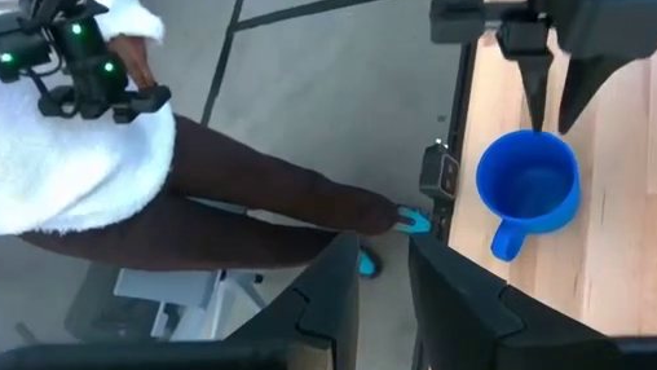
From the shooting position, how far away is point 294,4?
7.054 ft

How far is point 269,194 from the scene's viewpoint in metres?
1.004

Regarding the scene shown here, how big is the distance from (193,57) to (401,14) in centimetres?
138.2

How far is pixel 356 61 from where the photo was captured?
180.3 cm

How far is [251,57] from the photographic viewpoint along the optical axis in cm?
222.6

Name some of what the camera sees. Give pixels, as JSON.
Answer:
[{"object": "white fleece", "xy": [69, 166]}]

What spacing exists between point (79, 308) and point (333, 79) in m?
1.259

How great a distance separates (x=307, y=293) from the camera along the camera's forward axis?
2.81 inches

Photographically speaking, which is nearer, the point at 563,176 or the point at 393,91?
the point at 563,176

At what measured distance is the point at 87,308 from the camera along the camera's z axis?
1.136 m

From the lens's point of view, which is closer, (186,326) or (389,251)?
(186,326)

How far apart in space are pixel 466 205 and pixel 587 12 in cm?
29.5

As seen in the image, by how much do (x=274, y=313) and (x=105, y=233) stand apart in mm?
796

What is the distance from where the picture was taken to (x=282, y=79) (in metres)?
2.044

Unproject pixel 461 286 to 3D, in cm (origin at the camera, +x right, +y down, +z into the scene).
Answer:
(2.4, 1.8, 7.6)

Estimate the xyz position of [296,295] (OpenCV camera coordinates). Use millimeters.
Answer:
(-5, 18, 71)

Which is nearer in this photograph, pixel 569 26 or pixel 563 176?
pixel 569 26

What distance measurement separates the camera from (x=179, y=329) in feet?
3.785
